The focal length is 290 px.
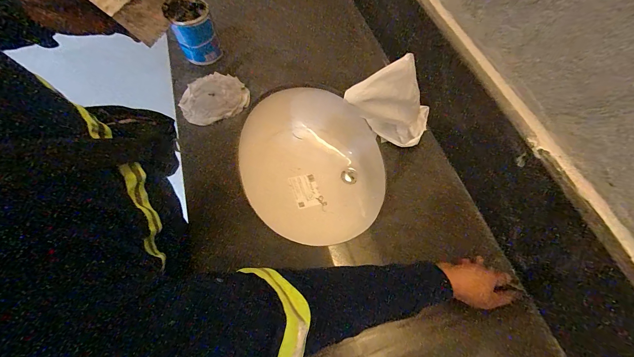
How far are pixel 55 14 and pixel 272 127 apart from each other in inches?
22.44

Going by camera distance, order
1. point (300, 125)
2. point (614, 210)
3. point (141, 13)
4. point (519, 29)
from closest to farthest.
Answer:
point (141, 13), point (614, 210), point (519, 29), point (300, 125)

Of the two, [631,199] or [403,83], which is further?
[403,83]

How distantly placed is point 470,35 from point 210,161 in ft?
1.957

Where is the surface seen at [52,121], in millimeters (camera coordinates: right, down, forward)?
(-280, -60, 308)

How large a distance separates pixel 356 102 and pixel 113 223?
1.394 ft

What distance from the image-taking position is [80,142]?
32.3 centimetres

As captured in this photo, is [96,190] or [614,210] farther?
[614,210]

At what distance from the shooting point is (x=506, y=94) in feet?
1.567

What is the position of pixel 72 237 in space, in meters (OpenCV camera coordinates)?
(-0.250, 0.060, 0.297)

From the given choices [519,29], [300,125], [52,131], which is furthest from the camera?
[300,125]

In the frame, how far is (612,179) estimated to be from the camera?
0.375 meters

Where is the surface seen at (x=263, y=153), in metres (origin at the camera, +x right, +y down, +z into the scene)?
(-0.160, -0.073, 0.867)

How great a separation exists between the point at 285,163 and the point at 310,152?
80 mm

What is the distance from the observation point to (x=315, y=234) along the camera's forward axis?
2.521 ft

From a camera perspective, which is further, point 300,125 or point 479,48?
point 300,125

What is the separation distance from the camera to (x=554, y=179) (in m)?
0.425

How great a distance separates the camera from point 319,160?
2.856 feet

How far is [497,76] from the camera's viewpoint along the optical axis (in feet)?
1.622

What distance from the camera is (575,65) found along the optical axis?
380mm

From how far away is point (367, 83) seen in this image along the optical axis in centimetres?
53.6

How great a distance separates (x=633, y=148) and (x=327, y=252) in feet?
1.471

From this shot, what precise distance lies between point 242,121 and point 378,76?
37.0 cm
